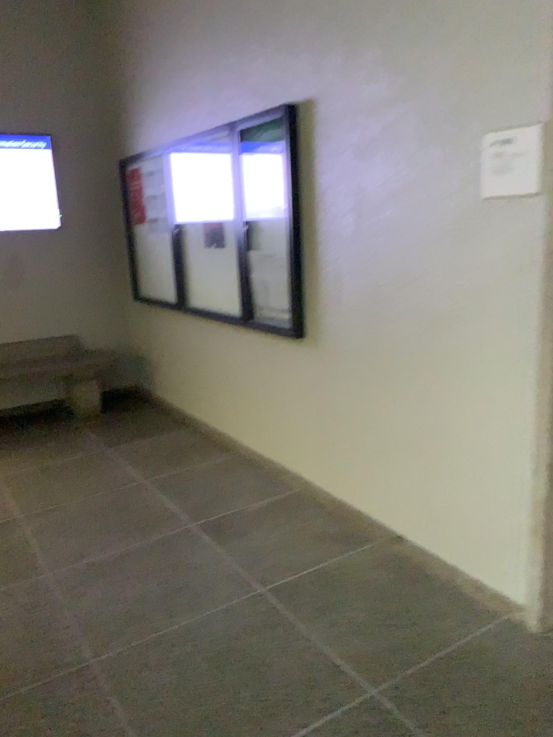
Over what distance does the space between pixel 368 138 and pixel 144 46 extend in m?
2.65

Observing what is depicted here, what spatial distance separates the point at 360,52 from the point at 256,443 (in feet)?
7.39

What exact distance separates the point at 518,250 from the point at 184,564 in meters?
1.86

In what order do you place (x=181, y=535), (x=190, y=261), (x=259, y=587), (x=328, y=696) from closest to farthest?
(x=328, y=696)
(x=259, y=587)
(x=181, y=535)
(x=190, y=261)

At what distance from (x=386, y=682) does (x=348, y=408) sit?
4.19 ft

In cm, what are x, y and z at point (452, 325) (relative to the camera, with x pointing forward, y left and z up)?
(230, -66, 13)

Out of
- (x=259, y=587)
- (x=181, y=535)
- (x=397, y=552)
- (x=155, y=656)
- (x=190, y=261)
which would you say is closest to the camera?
(x=155, y=656)

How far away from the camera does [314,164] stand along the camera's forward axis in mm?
2869

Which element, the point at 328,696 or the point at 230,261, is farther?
the point at 230,261

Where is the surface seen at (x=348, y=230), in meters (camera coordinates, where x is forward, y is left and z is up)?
(2.73, -0.33, 0.58)

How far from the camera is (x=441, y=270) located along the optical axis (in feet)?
7.56

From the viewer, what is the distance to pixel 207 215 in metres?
3.87

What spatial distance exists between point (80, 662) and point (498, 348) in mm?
1807

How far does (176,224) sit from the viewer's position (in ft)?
14.1

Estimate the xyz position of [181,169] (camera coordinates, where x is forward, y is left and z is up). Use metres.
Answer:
(4.09, 0.63, 1.27)

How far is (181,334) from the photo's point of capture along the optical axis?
456 centimetres

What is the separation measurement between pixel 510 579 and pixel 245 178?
2.37m

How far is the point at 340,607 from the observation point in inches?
91.7

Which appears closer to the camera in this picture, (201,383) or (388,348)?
(388,348)

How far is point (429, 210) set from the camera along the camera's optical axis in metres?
2.31

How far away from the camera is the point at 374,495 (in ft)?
9.40

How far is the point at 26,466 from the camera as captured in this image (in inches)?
153
